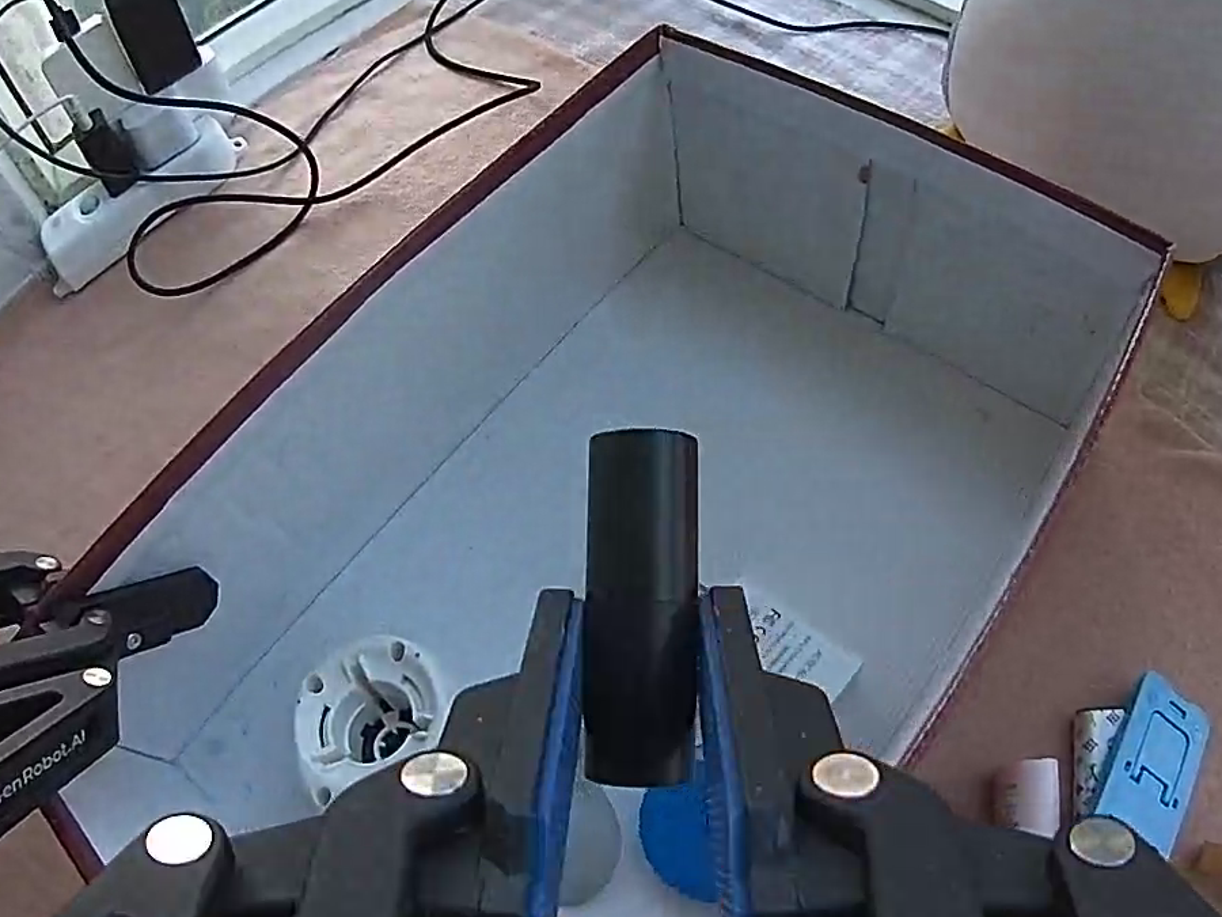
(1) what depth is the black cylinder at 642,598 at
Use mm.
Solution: 115 mm
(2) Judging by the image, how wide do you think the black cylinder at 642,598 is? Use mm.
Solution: 17 mm
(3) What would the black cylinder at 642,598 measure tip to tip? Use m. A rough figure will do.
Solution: 0.05 m
